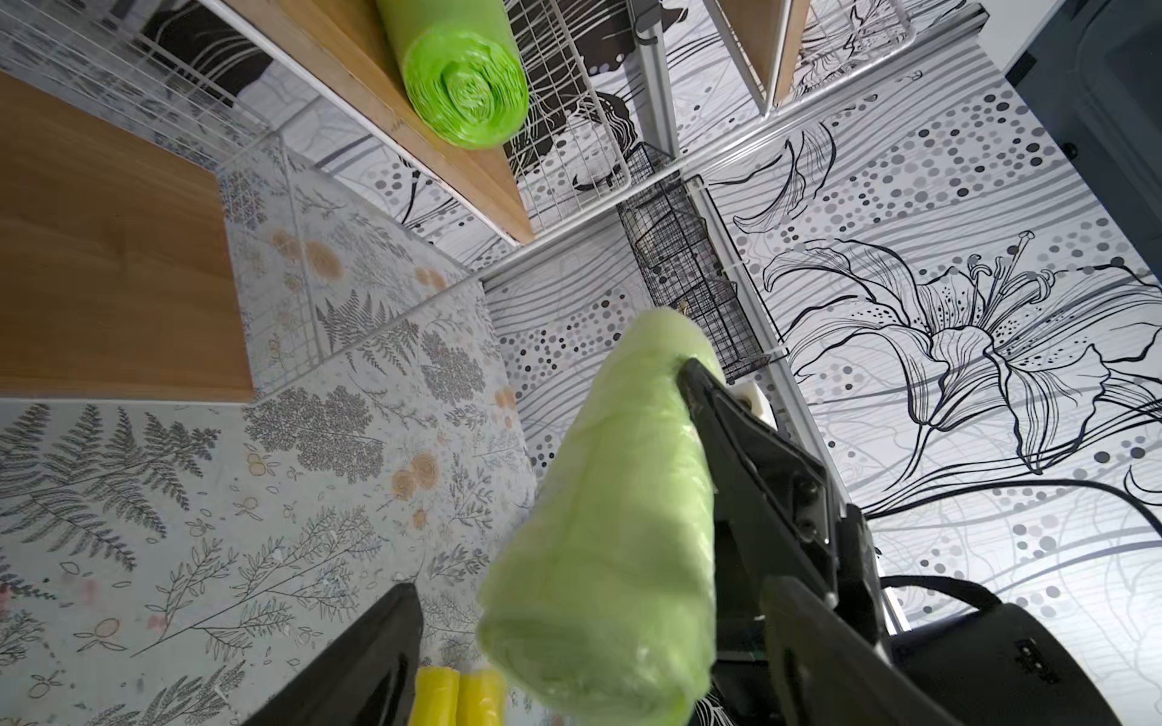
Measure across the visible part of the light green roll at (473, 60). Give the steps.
Real size ≈ 4.4 cm
Opposite edges: (404, 83), (517, 47)
Apparent size = √((517 - 404)² + (83 - 47)²) = 119 px
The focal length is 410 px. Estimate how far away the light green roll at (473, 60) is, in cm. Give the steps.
Distance = focal length × real size / apparent size = 410 × 4.4 / 119 = 15.2 cm
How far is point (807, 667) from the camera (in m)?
0.07
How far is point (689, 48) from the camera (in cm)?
54.3
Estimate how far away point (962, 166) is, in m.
0.65
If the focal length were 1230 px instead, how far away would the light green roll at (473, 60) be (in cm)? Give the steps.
Distance = focal length × real size / apparent size = 1230 × 4.4 / 119 = 45.5 cm
